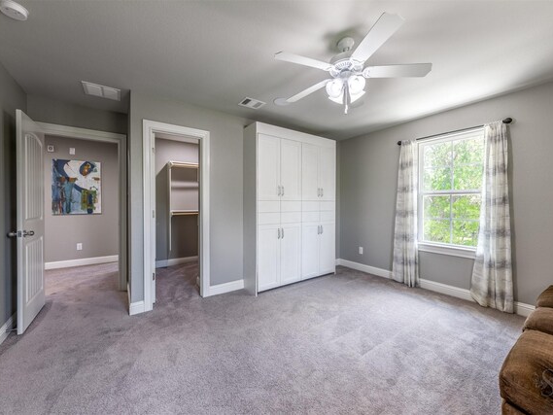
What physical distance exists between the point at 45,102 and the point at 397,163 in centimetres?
470

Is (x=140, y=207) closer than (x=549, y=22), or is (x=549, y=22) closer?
(x=549, y=22)

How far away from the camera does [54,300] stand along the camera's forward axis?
2.96 m

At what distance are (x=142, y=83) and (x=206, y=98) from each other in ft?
2.18

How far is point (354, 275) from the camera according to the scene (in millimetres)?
4119

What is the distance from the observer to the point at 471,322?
8.23 ft

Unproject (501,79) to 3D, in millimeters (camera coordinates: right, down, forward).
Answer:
(2204, -1254, 2388)

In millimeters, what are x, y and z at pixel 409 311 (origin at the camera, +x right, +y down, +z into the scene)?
(1507, 1177, 2769)

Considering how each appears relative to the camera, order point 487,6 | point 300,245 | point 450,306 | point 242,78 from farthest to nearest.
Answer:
point 300,245 > point 450,306 > point 242,78 > point 487,6

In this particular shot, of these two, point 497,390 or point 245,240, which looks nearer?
point 497,390

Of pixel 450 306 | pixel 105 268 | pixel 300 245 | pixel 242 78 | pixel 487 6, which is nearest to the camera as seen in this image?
pixel 487 6

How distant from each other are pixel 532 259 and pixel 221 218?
356 centimetres

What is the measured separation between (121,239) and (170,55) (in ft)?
7.97

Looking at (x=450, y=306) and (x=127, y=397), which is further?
(x=450, y=306)

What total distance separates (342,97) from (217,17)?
3.43 feet

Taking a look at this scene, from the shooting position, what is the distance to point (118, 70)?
2.25m

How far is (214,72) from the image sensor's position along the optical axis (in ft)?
7.56

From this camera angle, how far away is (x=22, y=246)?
2192 millimetres

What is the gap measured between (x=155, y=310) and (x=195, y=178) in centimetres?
284

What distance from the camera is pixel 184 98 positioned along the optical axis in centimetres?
289

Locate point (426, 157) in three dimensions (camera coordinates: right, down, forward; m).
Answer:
(2.19, -0.72, 3.57)

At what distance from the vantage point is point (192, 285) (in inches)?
140

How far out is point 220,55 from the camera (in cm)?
205
